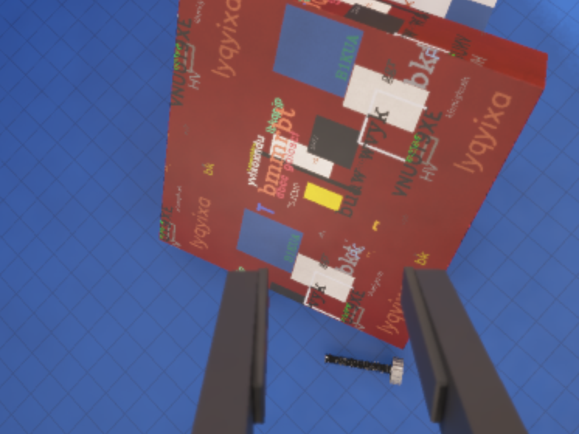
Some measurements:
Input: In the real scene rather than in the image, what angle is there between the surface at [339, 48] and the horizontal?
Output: Around 45°.
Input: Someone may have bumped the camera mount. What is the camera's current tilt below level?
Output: Around 82°.
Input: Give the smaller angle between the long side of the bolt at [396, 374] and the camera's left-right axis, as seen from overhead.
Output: Around 9°.
